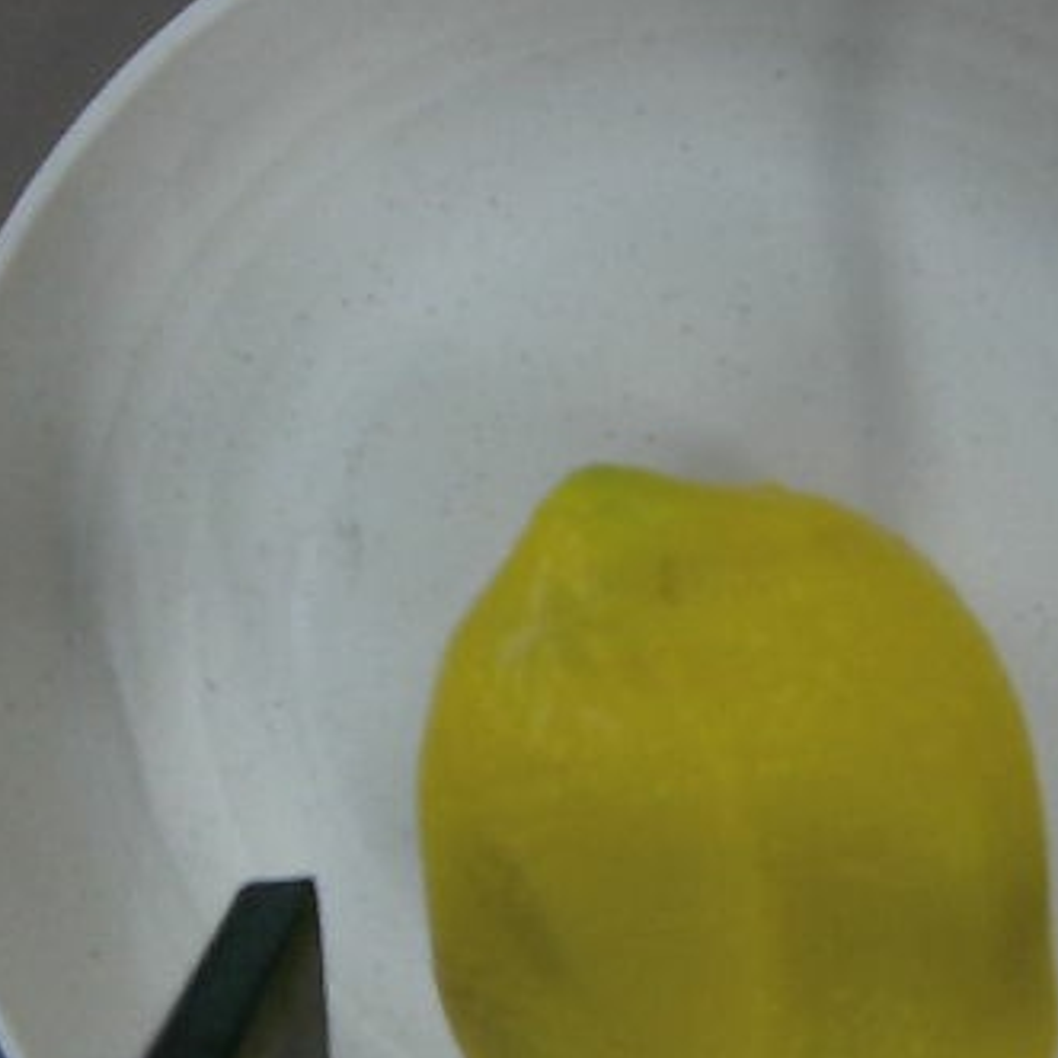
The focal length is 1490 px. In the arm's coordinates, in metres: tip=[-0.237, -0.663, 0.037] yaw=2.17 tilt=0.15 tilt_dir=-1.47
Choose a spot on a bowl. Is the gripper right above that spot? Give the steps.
Bowl: pixel (858, 161)
Going straight down, the gripper lands at: (764, 905)
Error right in the image ≈ 0.011 m
Error up in the image ≈ 0.082 m
Image right, in the arm's axes = (cos(yaw), sin(yaw)) = (cos(2.17), sin(2.17)) = (-0.564, 0.826)
Image up, in the arm's axes = (-sin(yaw), cos(yaw)) = (-0.826, -0.564)
Move = error right * image right + error up * image up = 0.011 * (-0.564, 0.826) + 0.082 * (-0.826, -0.564) = (-0.074, -0.037) m
Target = tip + move = (-0.237, -0.663) + (-0.074, -0.037) = (-0.311, -0.700) m
Distance to move = sqrt((-0.074)^2 + (-0.037)^2) = 0.083 m
Lined up (within 0.02 m)? 0.083 >= 0.02, so no
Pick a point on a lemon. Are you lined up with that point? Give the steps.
Lemon: pixel (736, 832)
Going straight down, the gripper lands at: (764, 905)
Error right in the image ≈ -0.001 m
Error up in the image ≈ 0.016 m
Image right, in the arm's axes = (cos(yaw), sin(yaw)) = (cos(2.17), sin(2.17)) = (-0.564, 0.826)
Image up, in the arm's axes = (-sin(yaw), cos(yaw)) = (-0.826, -0.564)
Move = error right * image right + error up * image up = -0.001 * (-0.564, 0.826) + 0.016 * (-0.826, -0.564) = (-0.013, -0.010) m
Target = tip + move = (-0.237, -0.663) + (-0.013, -0.010) = (-0.250, -0.673) m
Distance to move = sqrt((-0.013)^2 + (-0.010)^2) = 0.016 m
Lined up (within 0.02 m)? 0.016 < 0.02, so yes
